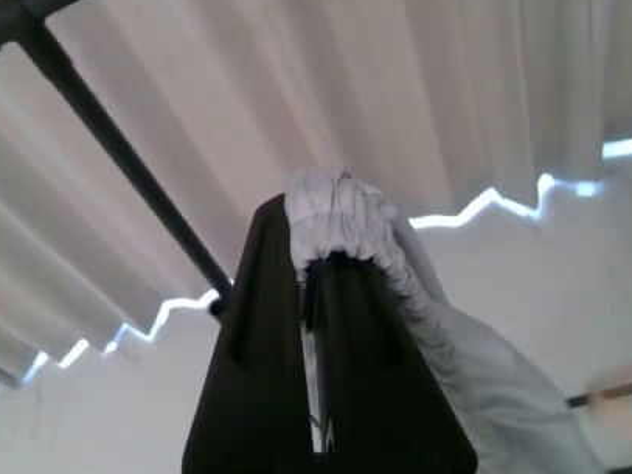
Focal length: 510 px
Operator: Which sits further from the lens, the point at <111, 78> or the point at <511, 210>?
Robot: the point at <511, 210>
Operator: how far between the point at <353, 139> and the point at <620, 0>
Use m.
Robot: 0.60 m
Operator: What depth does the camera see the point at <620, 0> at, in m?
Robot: 1.09 m
